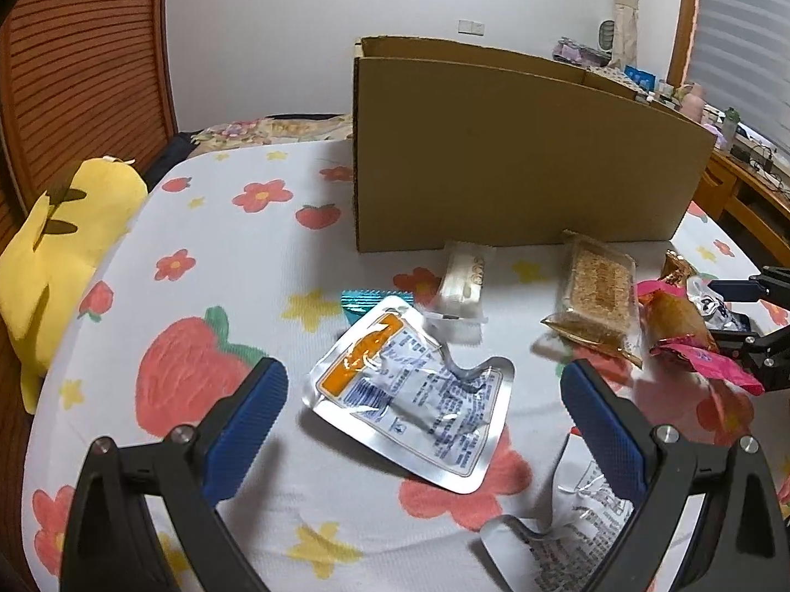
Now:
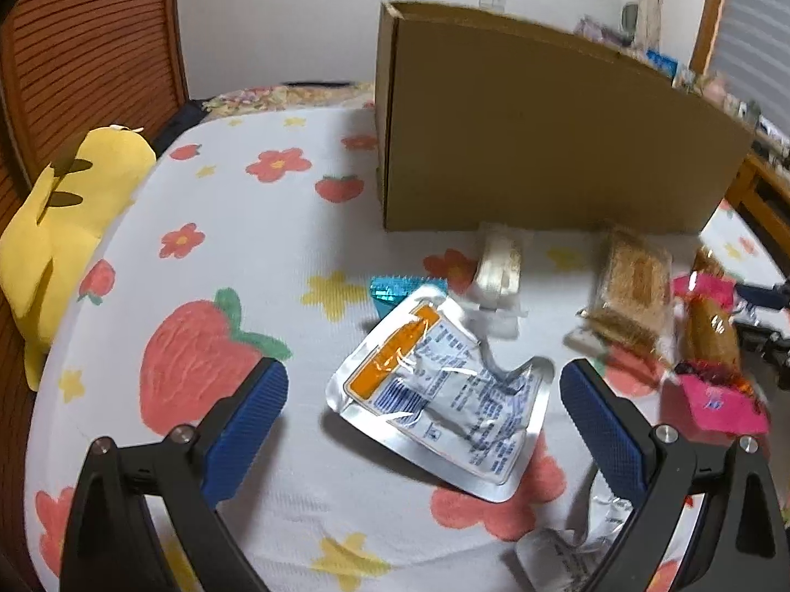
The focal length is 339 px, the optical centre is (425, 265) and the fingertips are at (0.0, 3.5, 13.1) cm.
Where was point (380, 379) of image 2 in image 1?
[348, 378]
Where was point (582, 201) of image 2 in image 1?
[542, 216]
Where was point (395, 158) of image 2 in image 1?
[363, 188]
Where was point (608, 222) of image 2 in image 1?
[570, 234]
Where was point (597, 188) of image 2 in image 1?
[556, 203]
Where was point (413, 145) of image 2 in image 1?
[377, 175]
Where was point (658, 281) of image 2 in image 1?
[622, 285]
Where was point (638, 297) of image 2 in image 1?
[602, 301]
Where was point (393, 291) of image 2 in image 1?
[362, 303]
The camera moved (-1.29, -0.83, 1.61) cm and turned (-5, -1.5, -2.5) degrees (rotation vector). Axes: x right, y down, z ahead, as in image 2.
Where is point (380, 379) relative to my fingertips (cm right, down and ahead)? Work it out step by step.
Match in image 1: (348, 378)
Lens distortion: small
With the camera's turn undone = (348, 378) rotated by (5, 1.5, 2.5) degrees = (355, 342)
Shift in y = 342 - 379 = -37 px
Pixels from centre = 342 - 265 = 77 px
Depth = (focal length × move down - pixels from centre × move ahead) / shift = (339 × (-0.83) - 77 × 1.61) / (-37) = (-281.37 - 123.97) / (-37) = -405.34 / (-37) = 11.0 cm
Right of the camera = (x - centre x) × depth / focal length = (380 - 425) × 11.0 / 339 = -1.5 cm
Down from the camera = (y - centre y) × depth / focal length = (379 - 265) × 11.0 / 339 = 3.7 cm
From the fingertips = (right, down, depth) - fingertips = (-1.5, 3.7, 11.0) - (0.0, 3.5, 13.1) = (-1.5, 0.2, -2.1) cm
If I closed now, would that point be between the fingertips? yes
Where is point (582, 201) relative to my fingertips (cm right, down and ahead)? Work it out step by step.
Match in image 1: (542, 216)
Lens distortion: too large to triangulate
Estimated depth ≈ 20.3 cm
Right of the camera ≈ 10.3 cm
Down from the camera ≈ -4.2 cm
From the fingertips = (right, down, depth) - fingertips = (10.3, -4.2, 20.3) - (0.0, 3.5, 13.1) = (10.3, -7.7, 7.2) cm
If I closed now, would that point be between the fingertips? no
